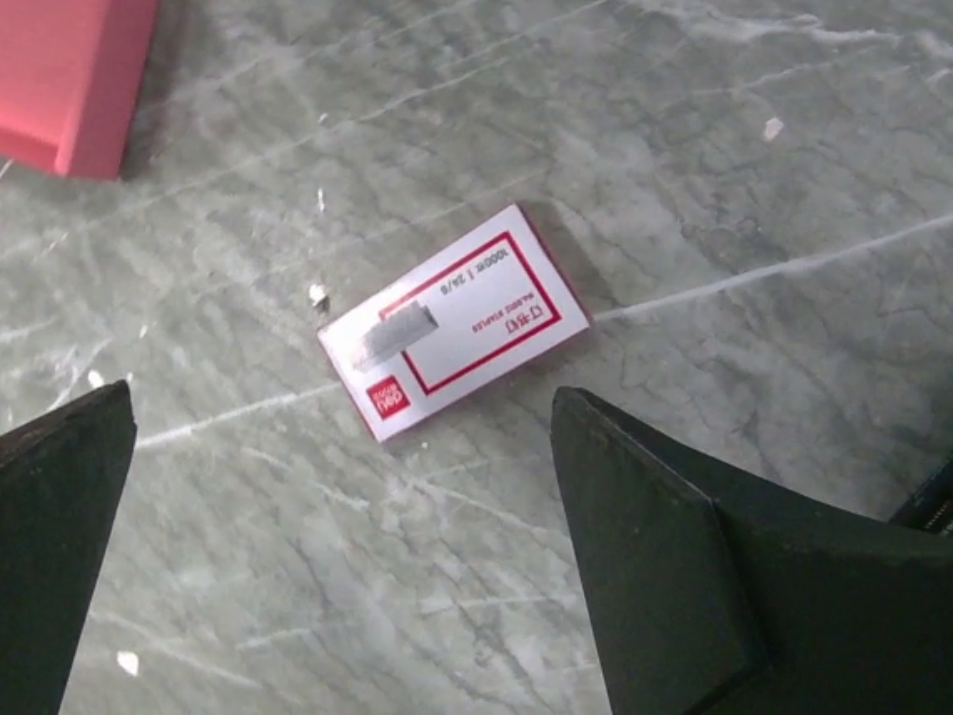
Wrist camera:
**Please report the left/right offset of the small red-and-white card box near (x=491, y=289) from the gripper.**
Right 37 mm

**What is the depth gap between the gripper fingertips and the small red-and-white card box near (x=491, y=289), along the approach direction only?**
Approximately 45 mm

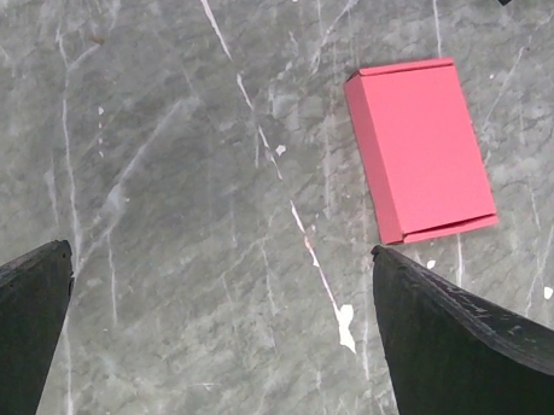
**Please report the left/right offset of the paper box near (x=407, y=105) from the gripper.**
Right 125 mm

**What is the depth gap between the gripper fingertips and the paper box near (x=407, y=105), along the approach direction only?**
Approximately 211 mm

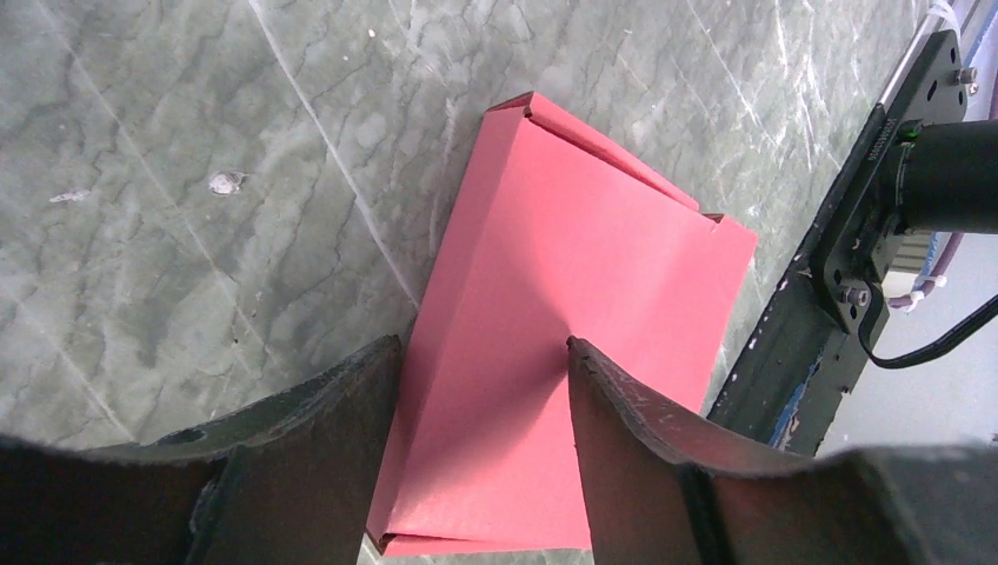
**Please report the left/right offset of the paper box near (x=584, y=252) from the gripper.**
Right 32 mm

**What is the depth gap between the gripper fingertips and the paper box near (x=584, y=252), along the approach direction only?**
Approximately 23 mm

